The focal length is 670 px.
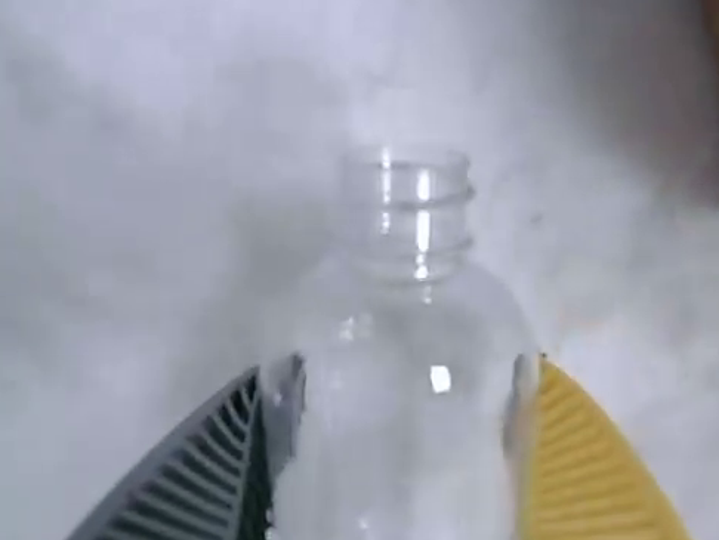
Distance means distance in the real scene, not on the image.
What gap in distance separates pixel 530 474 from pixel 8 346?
10.2 cm

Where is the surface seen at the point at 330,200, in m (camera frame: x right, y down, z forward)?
(-0.005, -0.013, 0.124)

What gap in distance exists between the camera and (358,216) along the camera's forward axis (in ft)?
0.422

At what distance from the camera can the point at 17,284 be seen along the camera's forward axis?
0.423 ft

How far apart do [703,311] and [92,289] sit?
11.7 cm

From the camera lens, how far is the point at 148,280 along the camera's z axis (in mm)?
128

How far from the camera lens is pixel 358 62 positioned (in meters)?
0.115

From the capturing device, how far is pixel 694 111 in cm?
11.6

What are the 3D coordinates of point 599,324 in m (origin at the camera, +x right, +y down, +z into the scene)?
(0.047, 0.011, 0.129)

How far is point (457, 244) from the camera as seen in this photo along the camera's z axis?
0.132 m

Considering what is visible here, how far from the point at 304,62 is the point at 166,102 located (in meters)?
0.025

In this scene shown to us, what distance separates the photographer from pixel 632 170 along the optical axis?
11.9cm

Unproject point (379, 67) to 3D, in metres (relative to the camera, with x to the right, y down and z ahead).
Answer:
(0.003, -0.035, 0.115)

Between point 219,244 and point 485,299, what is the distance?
0.176 feet

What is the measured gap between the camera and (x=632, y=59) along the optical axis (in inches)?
4.46

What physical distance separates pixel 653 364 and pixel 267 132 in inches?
3.43

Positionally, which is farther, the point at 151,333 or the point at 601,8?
the point at 151,333

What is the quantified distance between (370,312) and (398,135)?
0.037 meters

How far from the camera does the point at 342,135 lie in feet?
0.390
